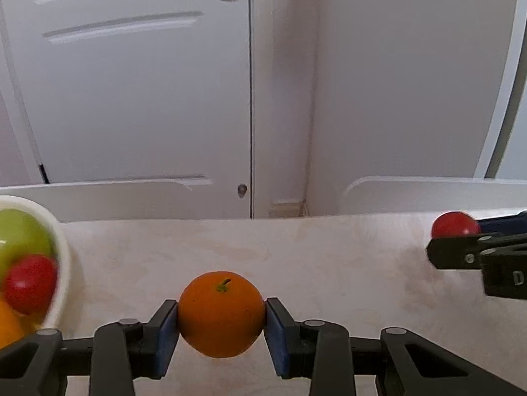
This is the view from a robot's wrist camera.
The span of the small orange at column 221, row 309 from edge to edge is 3 cm.
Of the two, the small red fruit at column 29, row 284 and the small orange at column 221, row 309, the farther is the small red fruit.
